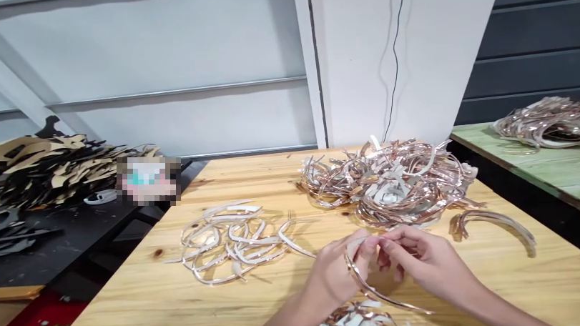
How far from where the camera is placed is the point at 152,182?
69.9 cm

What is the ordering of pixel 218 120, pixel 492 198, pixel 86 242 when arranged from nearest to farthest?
1. pixel 492 198
2. pixel 86 242
3. pixel 218 120

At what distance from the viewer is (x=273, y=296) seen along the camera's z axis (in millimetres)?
313

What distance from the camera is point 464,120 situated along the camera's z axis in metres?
0.993

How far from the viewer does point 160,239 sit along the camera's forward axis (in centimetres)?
48.1

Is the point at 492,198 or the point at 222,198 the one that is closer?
the point at 492,198

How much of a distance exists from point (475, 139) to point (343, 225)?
0.609 meters

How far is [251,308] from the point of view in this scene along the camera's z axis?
30.1cm

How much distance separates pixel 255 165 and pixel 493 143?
2.459ft

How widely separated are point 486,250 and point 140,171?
2.874 ft

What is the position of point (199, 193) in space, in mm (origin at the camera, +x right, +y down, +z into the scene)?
(-256, 119, 662)

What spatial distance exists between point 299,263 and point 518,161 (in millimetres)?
637

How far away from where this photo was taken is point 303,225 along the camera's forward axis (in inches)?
17.82

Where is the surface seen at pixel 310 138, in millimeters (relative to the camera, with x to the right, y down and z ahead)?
(76, -118, 841)

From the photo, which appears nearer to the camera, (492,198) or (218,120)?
(492,198)

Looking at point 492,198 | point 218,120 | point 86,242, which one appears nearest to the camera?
point 492,198

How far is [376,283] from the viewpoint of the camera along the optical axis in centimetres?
29.5

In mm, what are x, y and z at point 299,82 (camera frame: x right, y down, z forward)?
(30, -321, 720)

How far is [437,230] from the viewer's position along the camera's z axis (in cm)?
37.7

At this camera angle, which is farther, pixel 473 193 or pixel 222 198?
pixel 222 198

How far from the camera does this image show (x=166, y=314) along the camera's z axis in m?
0.315

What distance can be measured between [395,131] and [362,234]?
65.7 centimetres

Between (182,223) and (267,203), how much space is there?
0.646 ft
